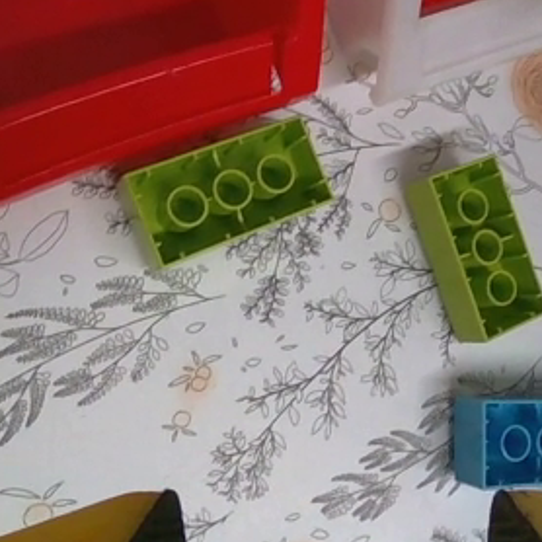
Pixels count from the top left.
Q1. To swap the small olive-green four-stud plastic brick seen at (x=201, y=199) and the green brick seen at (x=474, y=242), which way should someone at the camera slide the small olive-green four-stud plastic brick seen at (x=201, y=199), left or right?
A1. right

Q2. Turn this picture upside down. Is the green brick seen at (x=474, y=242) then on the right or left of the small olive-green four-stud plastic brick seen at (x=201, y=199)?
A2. left

